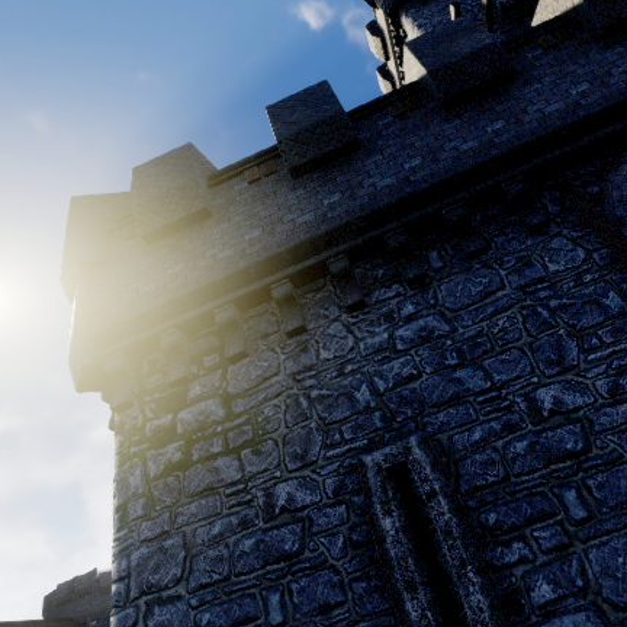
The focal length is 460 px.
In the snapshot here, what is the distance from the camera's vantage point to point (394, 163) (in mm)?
7720

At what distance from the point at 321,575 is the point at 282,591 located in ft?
1.61

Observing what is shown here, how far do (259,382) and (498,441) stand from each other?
3413mm

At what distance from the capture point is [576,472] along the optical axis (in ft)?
17.1

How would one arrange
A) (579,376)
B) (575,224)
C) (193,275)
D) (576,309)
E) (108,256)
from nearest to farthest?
1. (579,376)
2. (576,309)
3. (575,224)
4. (193,275)
5. (108,256)

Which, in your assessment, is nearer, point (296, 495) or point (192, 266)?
point (296, 495)

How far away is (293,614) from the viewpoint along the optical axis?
5.60m

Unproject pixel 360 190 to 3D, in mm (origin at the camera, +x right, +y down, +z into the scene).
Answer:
(797, -2098, 7672)

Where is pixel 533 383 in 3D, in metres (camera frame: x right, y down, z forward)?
(2.74, 0.86, 5.79)

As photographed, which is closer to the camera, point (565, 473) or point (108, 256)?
point (565, 473)

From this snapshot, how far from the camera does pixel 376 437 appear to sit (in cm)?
617

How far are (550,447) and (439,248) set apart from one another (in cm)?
319

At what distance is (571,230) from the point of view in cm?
655

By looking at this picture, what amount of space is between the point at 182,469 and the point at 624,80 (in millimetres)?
9070

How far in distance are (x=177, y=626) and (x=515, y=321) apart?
5.57 meters

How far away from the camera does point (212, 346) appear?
777 cm

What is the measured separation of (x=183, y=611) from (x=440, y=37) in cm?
982

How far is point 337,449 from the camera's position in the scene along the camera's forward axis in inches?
247

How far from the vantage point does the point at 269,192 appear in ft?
27.6

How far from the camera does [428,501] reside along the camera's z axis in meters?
5.40

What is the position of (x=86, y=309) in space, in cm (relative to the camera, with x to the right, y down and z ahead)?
(-397, -11, 841)

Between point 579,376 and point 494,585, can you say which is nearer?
point 494,585

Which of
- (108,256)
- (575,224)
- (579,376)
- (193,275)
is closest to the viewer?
(579,376)
